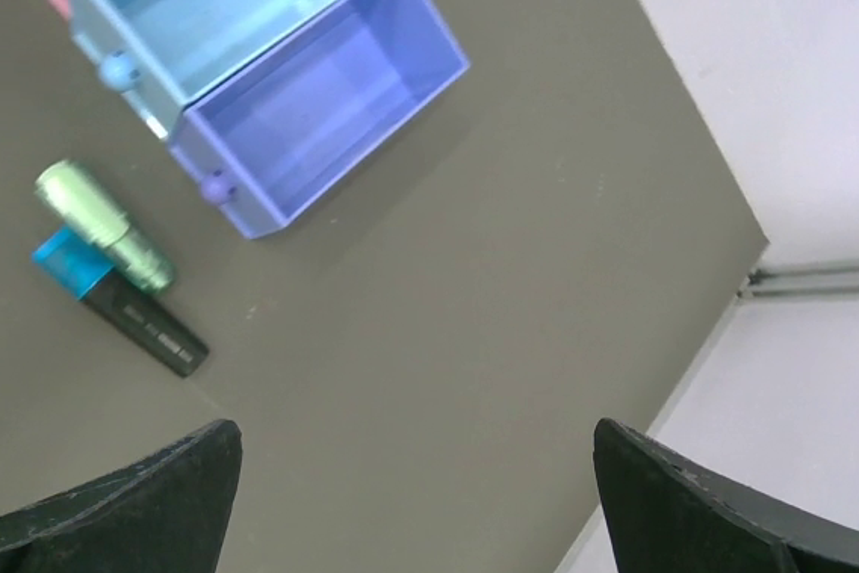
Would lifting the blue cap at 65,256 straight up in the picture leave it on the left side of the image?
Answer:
yes
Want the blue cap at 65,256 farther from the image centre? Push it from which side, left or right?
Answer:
right
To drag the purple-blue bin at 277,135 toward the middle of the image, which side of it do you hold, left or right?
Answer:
right
